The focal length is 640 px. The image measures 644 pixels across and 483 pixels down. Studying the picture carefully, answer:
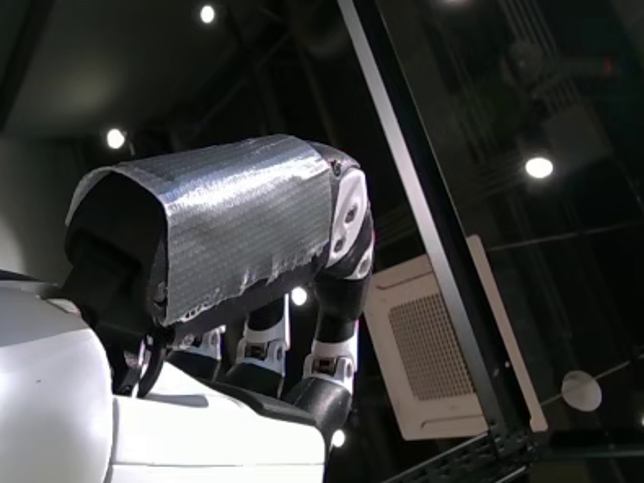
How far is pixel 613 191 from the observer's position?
3.003 meters

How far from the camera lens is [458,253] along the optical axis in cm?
66.4

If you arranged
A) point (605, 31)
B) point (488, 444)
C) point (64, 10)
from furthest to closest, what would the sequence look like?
point (64, 10), point (605, 31), point (488, 444)

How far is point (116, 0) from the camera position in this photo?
3860 mm

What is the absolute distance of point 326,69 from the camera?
13.214 feet

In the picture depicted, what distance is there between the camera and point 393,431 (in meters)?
3.749

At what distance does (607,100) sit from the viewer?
9.669 ft

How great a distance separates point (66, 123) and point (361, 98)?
2.527 metres

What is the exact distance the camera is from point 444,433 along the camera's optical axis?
3188 mm

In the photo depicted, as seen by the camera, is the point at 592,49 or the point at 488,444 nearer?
the point at 488,444

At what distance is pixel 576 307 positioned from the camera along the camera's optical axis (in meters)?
3.209

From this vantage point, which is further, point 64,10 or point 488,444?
point 64,10

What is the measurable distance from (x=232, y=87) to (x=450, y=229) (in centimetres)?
432.5

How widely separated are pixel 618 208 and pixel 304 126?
1987 millimetres

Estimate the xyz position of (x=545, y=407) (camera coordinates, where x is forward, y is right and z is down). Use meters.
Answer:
(3.417, 1.114, 0.828)

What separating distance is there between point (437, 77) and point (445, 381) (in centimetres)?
159.7

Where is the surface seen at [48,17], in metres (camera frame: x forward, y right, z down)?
(3.816, -1.727, -1.419)

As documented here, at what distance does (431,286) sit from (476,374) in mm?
2518

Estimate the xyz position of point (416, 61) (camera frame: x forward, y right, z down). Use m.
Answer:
(3.613, 0.524, -1.010)

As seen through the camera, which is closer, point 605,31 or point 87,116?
point 605,31

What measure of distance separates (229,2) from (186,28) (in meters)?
0.360

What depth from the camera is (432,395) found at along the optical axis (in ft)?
10.519

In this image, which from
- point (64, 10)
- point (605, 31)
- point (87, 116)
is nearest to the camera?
point (605, 31)
